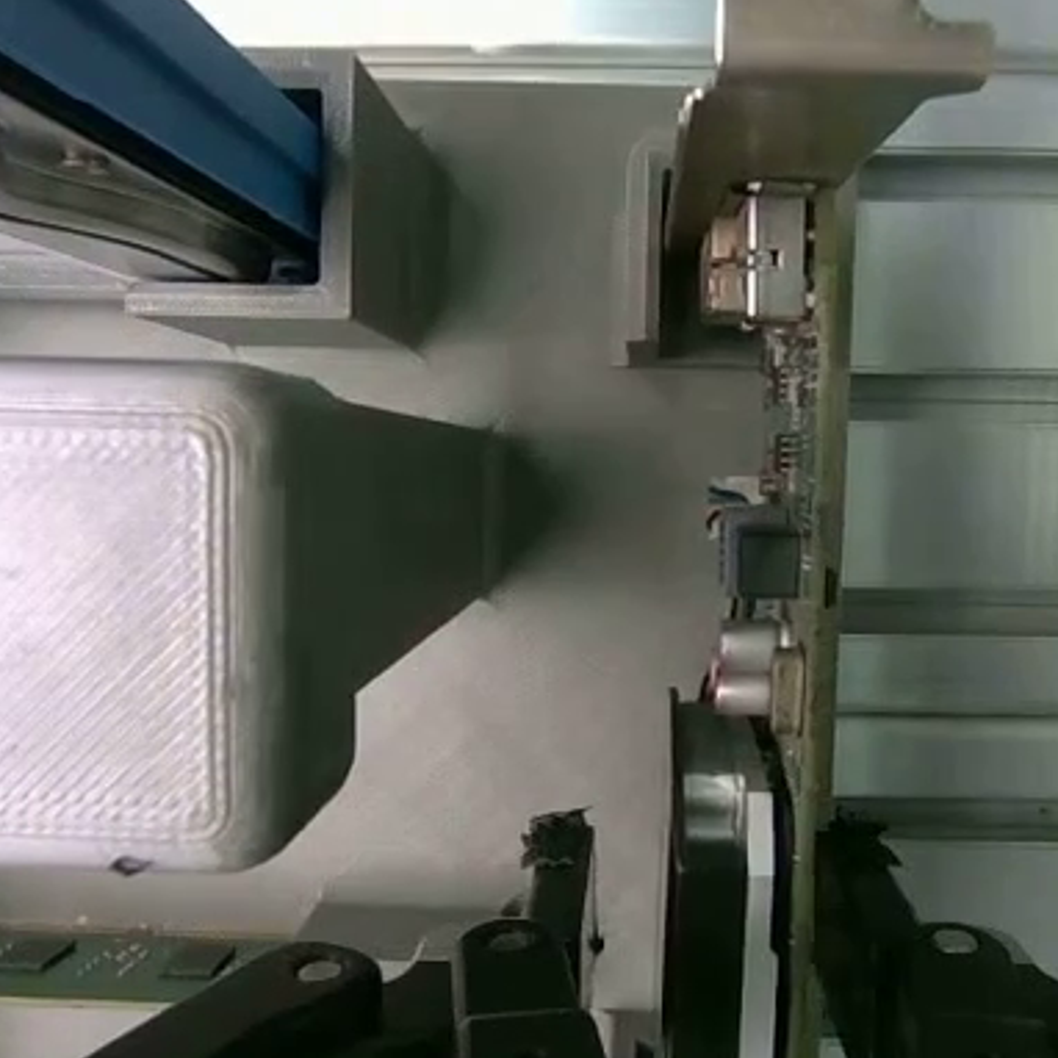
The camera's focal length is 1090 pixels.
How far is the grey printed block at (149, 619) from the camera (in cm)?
5.9
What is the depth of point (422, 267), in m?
0.189
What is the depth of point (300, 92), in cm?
15.5
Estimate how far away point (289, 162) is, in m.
0.144
